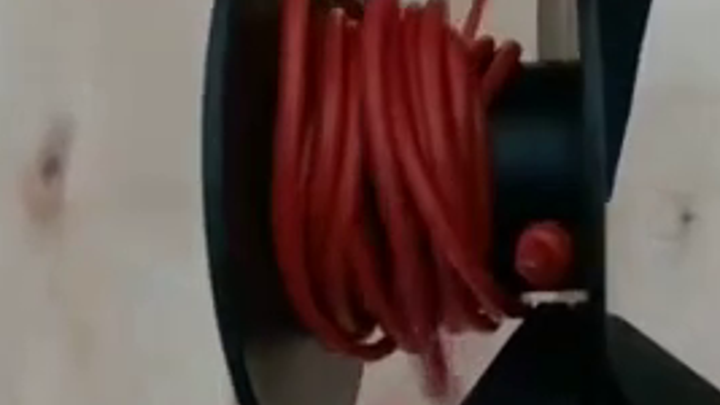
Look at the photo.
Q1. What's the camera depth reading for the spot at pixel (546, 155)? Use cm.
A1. The spot at pixel (546, 155) sits about 9.2 centimeters away.

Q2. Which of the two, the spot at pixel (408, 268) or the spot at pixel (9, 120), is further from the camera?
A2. It's the spot at pixel (9, 120).

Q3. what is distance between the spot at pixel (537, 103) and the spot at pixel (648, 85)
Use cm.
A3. Estimated: 12.4 centimeters.

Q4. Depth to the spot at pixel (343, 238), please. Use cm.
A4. About 9.4 centimeters from the camera.

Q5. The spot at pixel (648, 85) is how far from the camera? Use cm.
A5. 20.6 centimeters or so.

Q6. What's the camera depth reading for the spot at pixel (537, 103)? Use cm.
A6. 9.4 centimeters.

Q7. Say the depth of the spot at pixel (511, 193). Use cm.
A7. It's roughly 9.3 centimeters from the lens.

